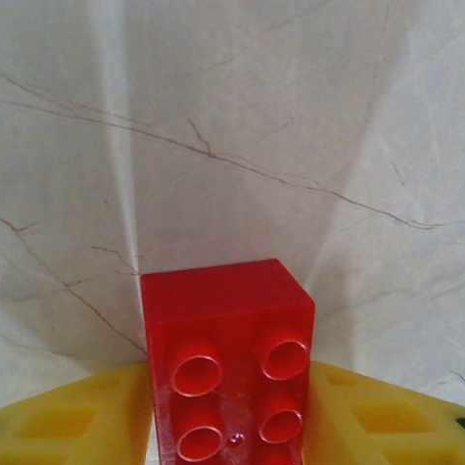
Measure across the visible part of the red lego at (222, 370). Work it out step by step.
True span ≈ 2.9 cm
Opposite edges: (151, 378), (308, 362)
Apparent span = √((308 - 151)² + (378 - 362)²) = 158 px
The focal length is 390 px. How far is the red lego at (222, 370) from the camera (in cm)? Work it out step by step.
Depth = focal length × true span / apparent span = 390 × 2.9 / 158 = 7.2 cm
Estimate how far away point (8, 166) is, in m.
0.068
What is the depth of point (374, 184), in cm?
8.7
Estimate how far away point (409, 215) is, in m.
0.093
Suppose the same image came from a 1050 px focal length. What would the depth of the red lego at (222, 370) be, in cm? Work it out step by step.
Depth = focal length × true span / apparent span = 1050 × 2.9 / 158 = 19.3 cm
